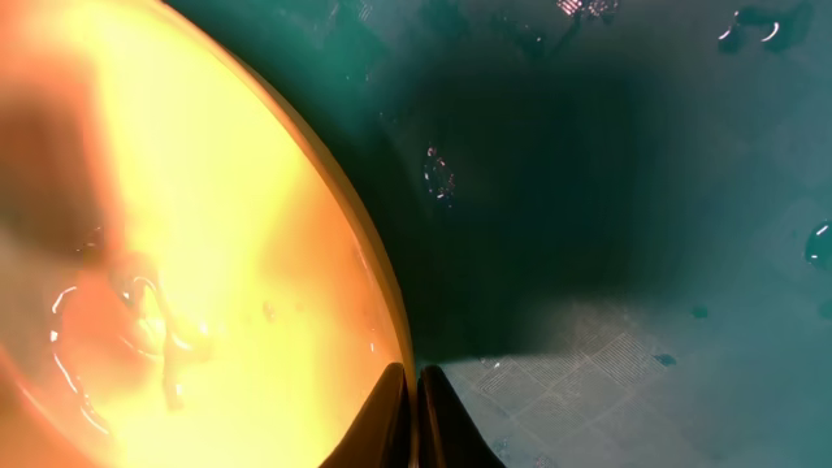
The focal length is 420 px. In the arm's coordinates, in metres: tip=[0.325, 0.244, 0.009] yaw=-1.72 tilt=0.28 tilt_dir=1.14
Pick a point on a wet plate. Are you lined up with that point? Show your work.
Wet plate: at (195, 234)
Spot straight below the gripper: (425, 353)
Error right in the image ≈ -0.064 m
Error up in the image ≈ 0.026 m
Image right, in the arm's axes = (cos(yaw), sin(yaw)) = (cos(-1.72), sin(-1.72)) = (-0.149, -0.989)
Image up, in the arm's axes = (-sin(yaw), cos(yaw)) = (0.989, -0.149)
Move = error right × image right + error up × image up = -0.064 × (-0.149, -0.989) + 0.026 × (0.989, -0.149) = (0.035, 0.059) m
New position = tip + move = (0.325, 0.244) + (0.035, 0.059) = (0.360, 0.303) m
Length of the move = √(0.035² + 0.059²) = 0.069 m
Lined up (within 0.02 m)? 0.069 ≥ 0.02, so no
